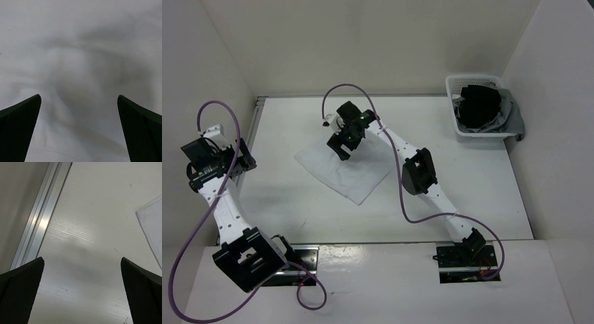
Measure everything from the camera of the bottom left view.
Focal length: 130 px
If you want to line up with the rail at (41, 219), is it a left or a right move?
Left.
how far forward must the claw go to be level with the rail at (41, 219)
The rail at (41, 219): 16.1 centimetres.
